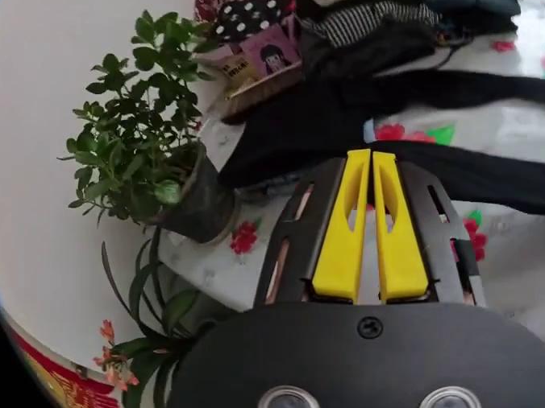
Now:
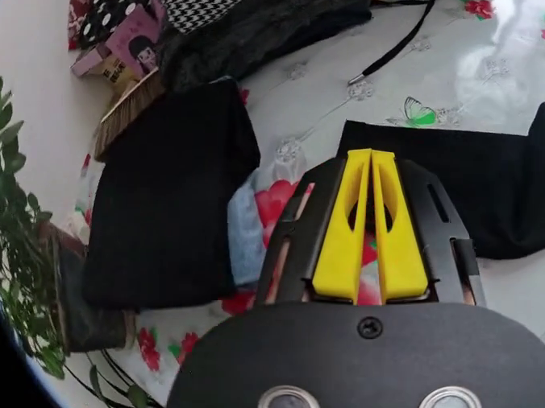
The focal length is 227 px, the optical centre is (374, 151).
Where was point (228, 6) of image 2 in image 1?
[359, 37]
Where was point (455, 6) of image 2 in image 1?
[484, 46]
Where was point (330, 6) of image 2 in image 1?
[411, 44]
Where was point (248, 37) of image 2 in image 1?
[367, 56]
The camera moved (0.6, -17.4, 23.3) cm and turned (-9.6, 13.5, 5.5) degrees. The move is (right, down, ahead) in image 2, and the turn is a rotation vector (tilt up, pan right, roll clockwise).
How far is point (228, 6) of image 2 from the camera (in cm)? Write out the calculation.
Same point in image 1: (359, 37)
Lens distortion: too large to triangulate
Depth ~ 23.5 cm
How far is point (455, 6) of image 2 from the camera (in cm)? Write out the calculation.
Same point in image 1: (484, 46)
Lens distortion: too large to triangulate
Depth ~ 35.0 cm
